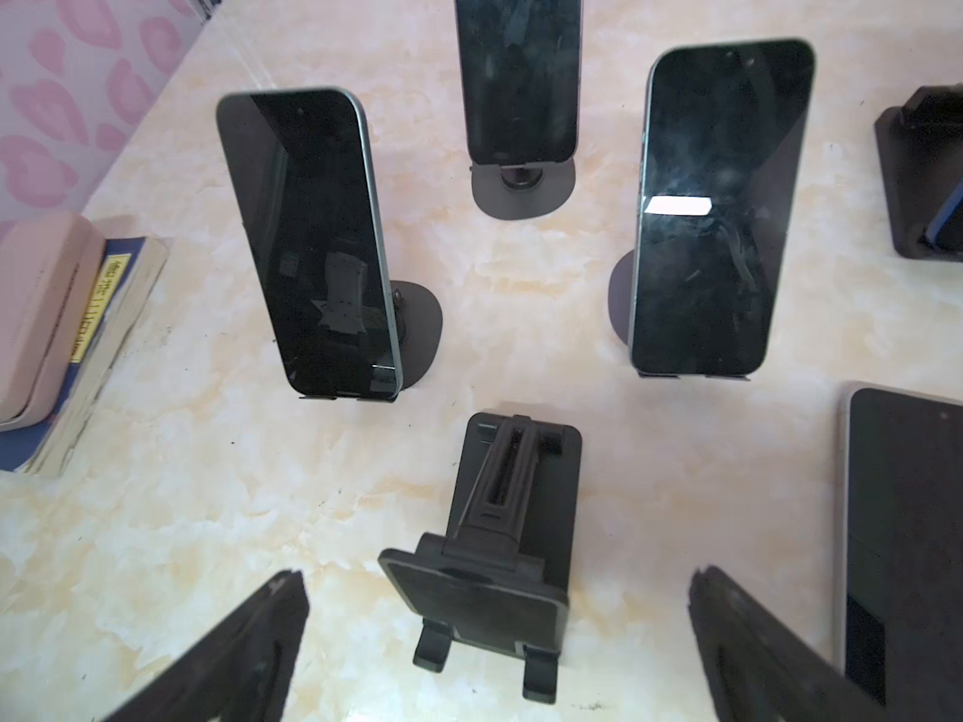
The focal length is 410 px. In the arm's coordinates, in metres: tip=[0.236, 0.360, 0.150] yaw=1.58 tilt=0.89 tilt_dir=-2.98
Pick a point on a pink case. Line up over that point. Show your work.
Pink case: pixel (63, 257)
Spot straight below the gripper: (515, 580)
Error right in the image ≈ -0.353 m
Error up in the image ≈ 0.206 m
Image right, in the arm's axes = (cos(yaw), sin(yaw)) = (cos(1.58), sin(1.58)) = (-0.009, 1.000)
Image up, in the arm's axes = (-sin(yaw), cos(yaw)) = (-1.000, -0.009)
Move = error right × image right + error up × image up = -0.353 × (-0.009, 1.000) + 0.206 × (-1.000, -0.009) = (-0.203, -0.355) m
New position = tip + move = (0.236, 0.360) + (-0.203, -0.355) = (0.033, 0.005) m
Distance to move = √((-0.203)² + (-0.355)²) = 0.409 m
Lined up before moving (within 0.02 m)? 0.409 ≥ 0.02, so no
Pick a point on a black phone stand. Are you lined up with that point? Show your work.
Black phone stand: pixel (520, 191)
Spot straight below the gripper: (515, 580)
Error right in the image ≈ -0.001 m
Error up in the image ≈ 0.250 m
Image right, in the arm's axes = (cos(yaw), sin(yaw)) = (cos(1.58), sin(1.58)) = (-0.009, 1.000)
Image up, in the arm's axes = (-sin(yaw), cos(yaw)) = (-1.000, -0.009)
Move = error right × image right + error up × image up = -0.001 × (-0.009, 1.000) + 0.250 × (-1.000, -0.009) = (-0.250, -0.003) m
New position = tip + move = (0.236, 0.360) + (-0.250, -0.003) = (-0.014, 0.357) m
Distance to move = √((-0.250)² + (-0.003)²) = 0.250 m
Lined up (within 0.02 m)? 0.250 ≥ 0.02, so no
